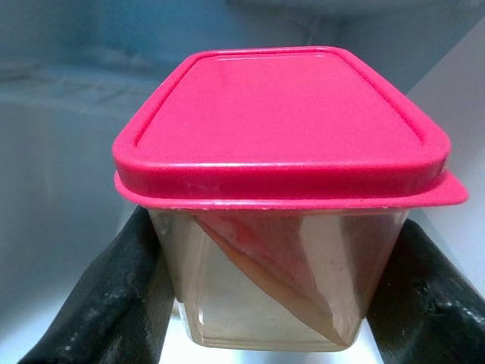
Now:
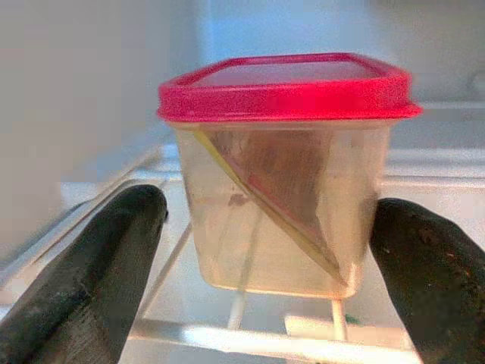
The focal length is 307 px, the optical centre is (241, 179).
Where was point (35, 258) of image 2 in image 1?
out of view
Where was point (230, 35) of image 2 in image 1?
out of view
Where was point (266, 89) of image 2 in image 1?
moved
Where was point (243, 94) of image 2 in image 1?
moved
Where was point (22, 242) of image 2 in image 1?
out of view
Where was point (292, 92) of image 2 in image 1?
moved
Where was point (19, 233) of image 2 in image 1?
out of view
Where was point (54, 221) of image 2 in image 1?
out of view
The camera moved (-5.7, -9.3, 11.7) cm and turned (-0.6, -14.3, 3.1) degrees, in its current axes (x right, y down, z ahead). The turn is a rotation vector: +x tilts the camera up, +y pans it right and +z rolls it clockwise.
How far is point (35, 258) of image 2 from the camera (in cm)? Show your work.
In image 1: out of view, so can't triangulate
Estimated depth ≈ 12.6 cm
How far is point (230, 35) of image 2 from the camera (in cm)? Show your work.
In image 1: out of view, so can't triangulate
Estimated depth ≈ 31.5 cm
